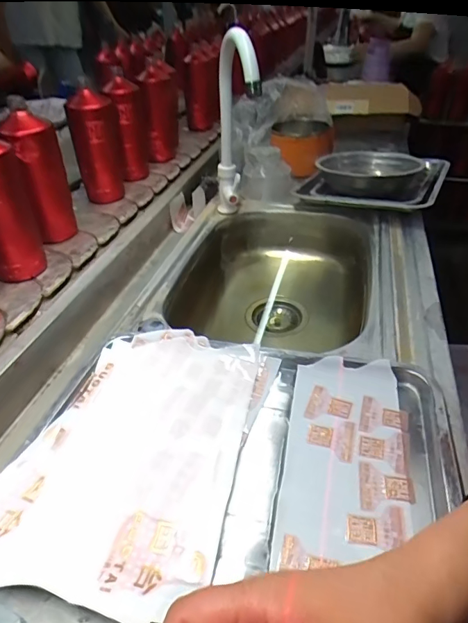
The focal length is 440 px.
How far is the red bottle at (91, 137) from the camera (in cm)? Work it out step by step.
Edge pixels: (84, 84), (112, 202)
Actual span ~ 22.3 cm
Span in the image = sqrt((112 - 84)**2 + (202 - 84)**2) = 121 px
Depth = focal length * actual span / span in the image = 440 * 22.3 / 121 = 81.1 cm
